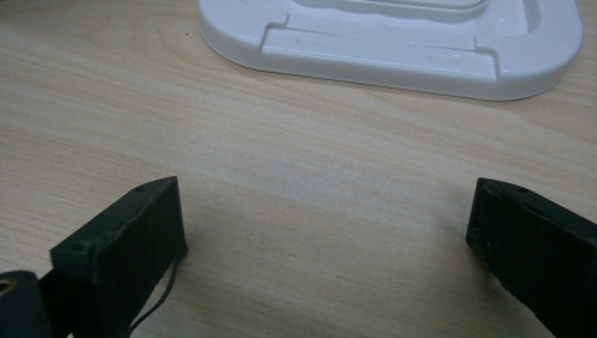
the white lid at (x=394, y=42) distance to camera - 126 millimeters
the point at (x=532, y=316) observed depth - 88 millimeters
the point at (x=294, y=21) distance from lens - 133 millimeters
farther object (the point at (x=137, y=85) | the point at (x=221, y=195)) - the point at (x=137, y=85)
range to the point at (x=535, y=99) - 126 millimeters
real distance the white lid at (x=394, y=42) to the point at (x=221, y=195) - 93 millimeters
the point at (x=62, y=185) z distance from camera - 108 millimeters
